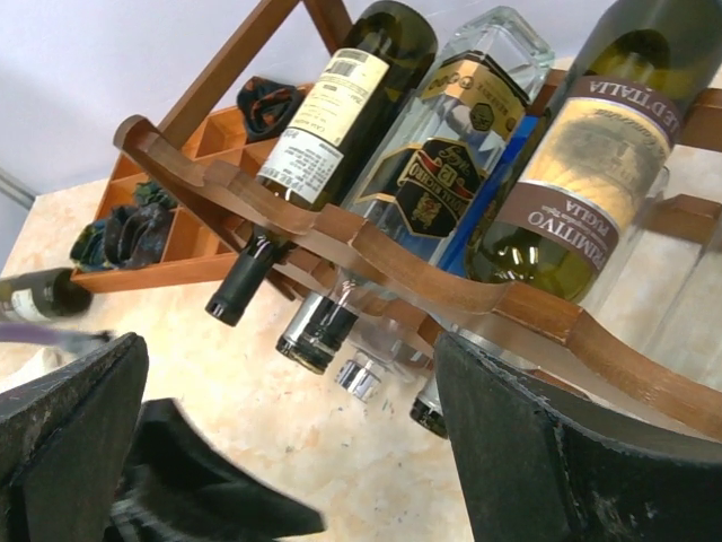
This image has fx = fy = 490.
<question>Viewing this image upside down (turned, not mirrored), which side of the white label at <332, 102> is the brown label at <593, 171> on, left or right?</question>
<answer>left</answer>
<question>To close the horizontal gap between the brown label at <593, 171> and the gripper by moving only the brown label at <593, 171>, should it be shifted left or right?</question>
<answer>left</answer>
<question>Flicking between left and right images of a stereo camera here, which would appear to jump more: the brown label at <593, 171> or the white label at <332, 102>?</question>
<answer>the brown label</answer>
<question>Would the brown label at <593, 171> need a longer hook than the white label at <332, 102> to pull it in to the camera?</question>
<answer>no</answer>
